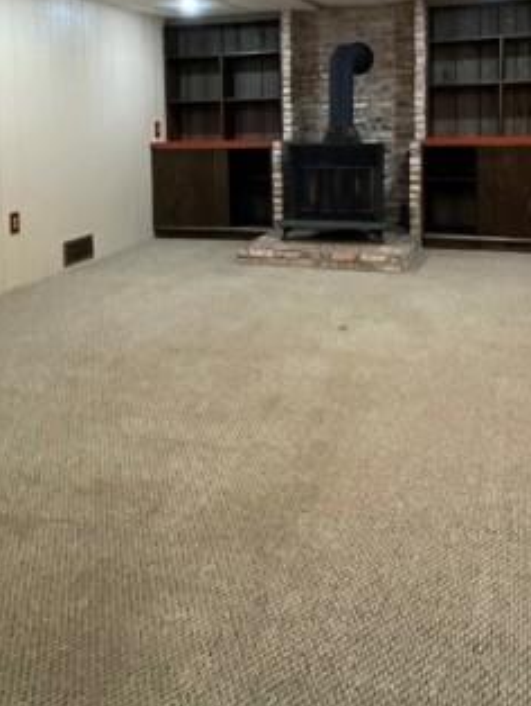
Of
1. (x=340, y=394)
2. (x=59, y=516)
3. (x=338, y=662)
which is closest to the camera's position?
(x=338, y=662)

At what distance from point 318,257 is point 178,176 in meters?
1.85

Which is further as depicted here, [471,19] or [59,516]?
[471,19]

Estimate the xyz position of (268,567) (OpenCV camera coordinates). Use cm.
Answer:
(1, 50, 193)

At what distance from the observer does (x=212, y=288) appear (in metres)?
4.49

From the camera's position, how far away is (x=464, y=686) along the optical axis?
1.58 meters

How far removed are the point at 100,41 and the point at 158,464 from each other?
4.04m

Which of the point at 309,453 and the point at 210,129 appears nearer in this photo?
the point at 309,453

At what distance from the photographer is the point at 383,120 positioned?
5.67 metres

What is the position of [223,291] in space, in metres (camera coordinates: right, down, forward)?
(-0.27, -0.47, 4.42)

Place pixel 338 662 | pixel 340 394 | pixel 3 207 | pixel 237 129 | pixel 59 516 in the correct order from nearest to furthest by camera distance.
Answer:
pixel 338 662
pixel 59 516
pixel 340 394
pixel 3 207
pixel 237 129

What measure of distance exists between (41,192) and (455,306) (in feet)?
9.86

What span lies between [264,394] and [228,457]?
51 centimetres

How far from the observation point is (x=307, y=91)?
573 cm

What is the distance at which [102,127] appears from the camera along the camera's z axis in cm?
522

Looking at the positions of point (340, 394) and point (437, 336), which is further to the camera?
point (437, 336)

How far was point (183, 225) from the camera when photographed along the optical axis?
20.2 feet

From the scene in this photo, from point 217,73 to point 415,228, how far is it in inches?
98.7

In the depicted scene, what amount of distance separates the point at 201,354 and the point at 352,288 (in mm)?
1431

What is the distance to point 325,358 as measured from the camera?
3262 millimetres

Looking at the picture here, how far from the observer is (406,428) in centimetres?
258

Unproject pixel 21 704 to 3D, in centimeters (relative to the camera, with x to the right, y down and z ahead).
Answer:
(-48, 65, 159)

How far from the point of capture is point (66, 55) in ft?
15.3
